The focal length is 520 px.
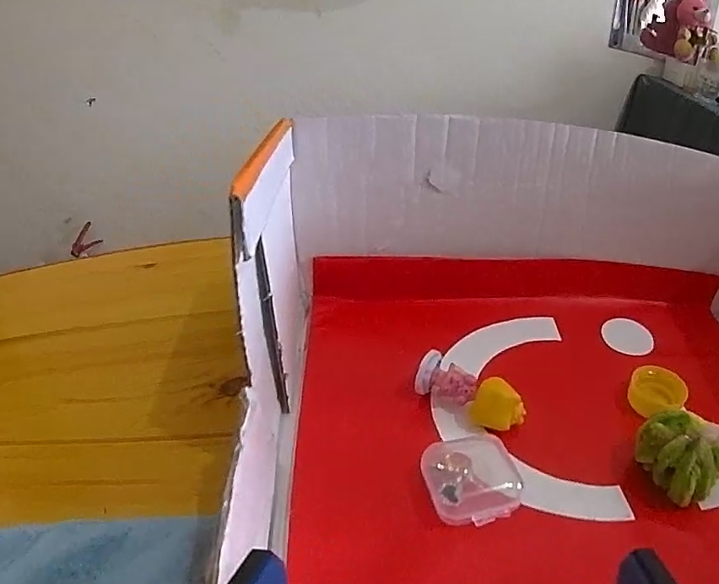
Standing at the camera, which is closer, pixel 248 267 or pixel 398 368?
pixel 248 267

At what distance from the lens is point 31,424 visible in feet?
0.797

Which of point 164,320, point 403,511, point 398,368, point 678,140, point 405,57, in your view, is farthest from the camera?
point 405,57

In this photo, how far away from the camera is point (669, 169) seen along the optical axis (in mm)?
251

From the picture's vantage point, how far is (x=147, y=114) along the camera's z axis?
113.2 centimetres

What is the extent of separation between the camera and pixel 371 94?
1159 mm

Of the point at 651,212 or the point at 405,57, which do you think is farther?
the point at 405,57

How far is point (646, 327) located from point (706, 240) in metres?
0.070

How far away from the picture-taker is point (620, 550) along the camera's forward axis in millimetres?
155

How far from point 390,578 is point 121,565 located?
0.106 meters

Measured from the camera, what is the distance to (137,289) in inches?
13.53

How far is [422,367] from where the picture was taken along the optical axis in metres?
0.224

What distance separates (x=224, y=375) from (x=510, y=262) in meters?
0.167

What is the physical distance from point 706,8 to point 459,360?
128.1 cm

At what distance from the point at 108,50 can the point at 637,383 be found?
1.263m

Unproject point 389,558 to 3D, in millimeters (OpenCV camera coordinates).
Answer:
(9, 92, 163)

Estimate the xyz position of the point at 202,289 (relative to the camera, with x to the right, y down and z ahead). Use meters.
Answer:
(-0.104, -0.005, 0.336)

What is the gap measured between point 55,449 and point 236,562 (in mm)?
156

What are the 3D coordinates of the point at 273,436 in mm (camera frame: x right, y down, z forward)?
(-36, 57, 203)

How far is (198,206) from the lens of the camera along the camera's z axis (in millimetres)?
1277

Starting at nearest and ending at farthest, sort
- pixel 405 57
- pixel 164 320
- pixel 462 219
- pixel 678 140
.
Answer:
pixel 462 219 < pixel 164 320 < pixel 678 140 < pixel 405 57

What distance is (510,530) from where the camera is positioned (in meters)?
0.169

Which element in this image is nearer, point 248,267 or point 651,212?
point 248,267
